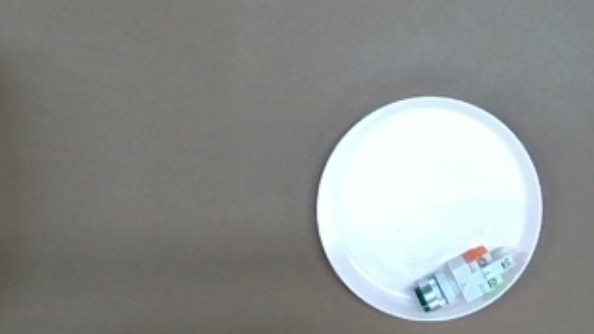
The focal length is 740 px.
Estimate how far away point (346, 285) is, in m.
0.623
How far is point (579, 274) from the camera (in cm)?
62.2
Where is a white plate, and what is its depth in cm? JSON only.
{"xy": [429, 179], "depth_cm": 61.4}
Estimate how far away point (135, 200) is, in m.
0.622
